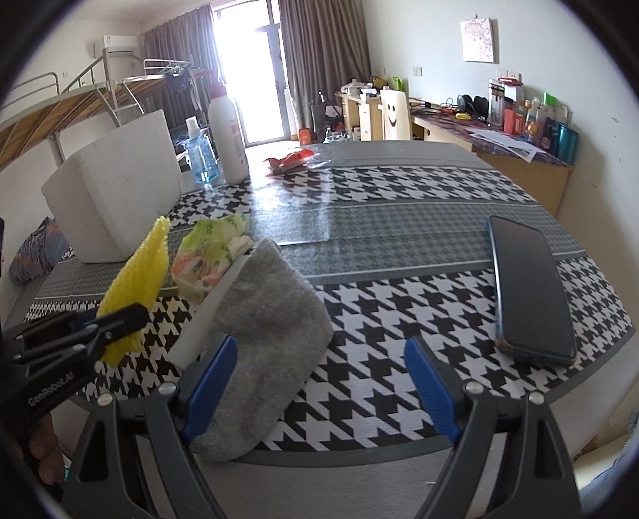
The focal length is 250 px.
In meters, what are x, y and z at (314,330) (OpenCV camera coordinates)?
(-0.003, 0.034, 0.138)

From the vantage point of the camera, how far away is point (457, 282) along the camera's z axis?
168 mm

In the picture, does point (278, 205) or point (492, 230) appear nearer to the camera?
point (492, 230)

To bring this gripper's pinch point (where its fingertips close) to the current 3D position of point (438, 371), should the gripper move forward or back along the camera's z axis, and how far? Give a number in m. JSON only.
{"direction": "back", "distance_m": 0.050}

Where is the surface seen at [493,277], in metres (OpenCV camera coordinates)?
(0.144, 0.005, 0.166)

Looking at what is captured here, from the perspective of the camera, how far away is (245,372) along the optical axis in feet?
0.395

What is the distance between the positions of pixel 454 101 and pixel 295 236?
1.688 m

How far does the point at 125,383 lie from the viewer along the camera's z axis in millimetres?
127

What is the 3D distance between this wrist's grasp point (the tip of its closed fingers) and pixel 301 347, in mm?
13

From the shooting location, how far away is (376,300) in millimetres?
166

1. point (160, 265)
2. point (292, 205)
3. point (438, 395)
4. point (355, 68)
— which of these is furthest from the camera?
point (355, 68)

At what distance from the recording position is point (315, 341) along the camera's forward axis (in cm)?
13.6

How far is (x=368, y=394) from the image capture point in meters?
0.119

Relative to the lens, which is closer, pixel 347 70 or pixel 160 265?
pixel 160 265

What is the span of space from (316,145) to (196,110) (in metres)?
3.491

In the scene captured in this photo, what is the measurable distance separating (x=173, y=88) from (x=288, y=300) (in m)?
3.207

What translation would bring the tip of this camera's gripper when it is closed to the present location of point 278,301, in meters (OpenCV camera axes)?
(-0.025, -0.019, 0.012)

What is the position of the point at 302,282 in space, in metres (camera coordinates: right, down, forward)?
(-0.011, 0.007, 0.152)

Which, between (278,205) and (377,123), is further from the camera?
(377,123)

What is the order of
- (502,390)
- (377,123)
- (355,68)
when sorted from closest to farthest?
(502,390), (377,123), (355,68)

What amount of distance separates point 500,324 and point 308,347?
122 mm

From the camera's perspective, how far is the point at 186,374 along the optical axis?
7.7 centimetres

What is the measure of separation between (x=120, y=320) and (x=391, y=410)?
0.171 metres

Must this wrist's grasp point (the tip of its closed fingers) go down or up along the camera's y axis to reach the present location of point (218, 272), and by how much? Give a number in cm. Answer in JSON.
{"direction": "up", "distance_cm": 3.6}

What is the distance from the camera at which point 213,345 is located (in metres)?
0.096

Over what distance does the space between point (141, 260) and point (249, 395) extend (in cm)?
12.1

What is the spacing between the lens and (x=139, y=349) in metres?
0.137
